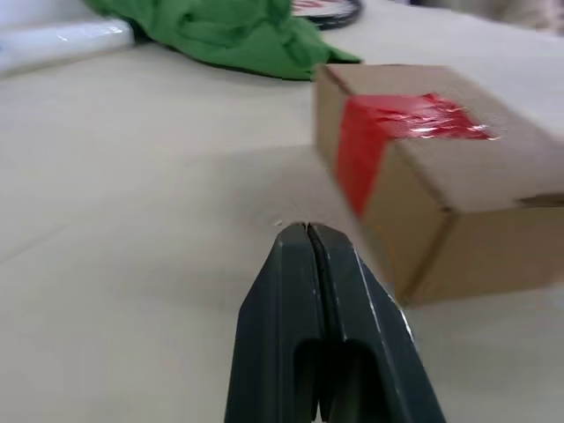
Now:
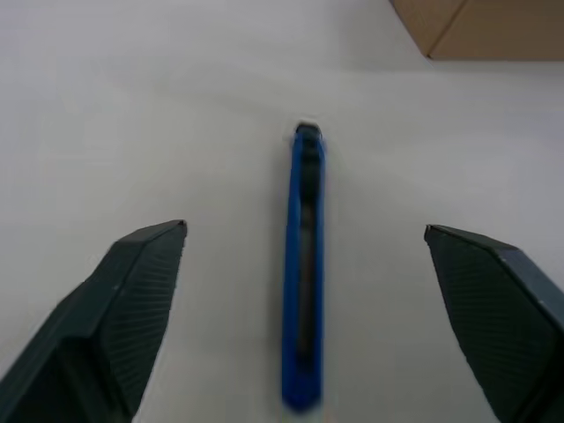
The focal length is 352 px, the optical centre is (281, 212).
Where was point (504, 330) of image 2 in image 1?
on the gripper
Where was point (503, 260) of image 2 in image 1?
on the gripper
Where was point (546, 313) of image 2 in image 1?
on the gripper
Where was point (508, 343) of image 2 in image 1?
on the gripper
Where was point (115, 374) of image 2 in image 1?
on the gripper
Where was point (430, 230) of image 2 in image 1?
on the gripper
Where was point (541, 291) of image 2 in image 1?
on the gripper
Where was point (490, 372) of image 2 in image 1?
on the gripper
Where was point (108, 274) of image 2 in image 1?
on the gripper
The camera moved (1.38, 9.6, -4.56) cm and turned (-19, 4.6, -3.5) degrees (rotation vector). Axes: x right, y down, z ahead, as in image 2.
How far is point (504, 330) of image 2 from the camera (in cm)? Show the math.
Same point in image 1: it moves with the camera, so can't triangulate
Depth ~ 6.5 cm
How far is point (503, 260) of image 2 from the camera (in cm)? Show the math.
Same point in image 1: it moves with the camera, so can't triangulate
Depth ~ 7.0 cm
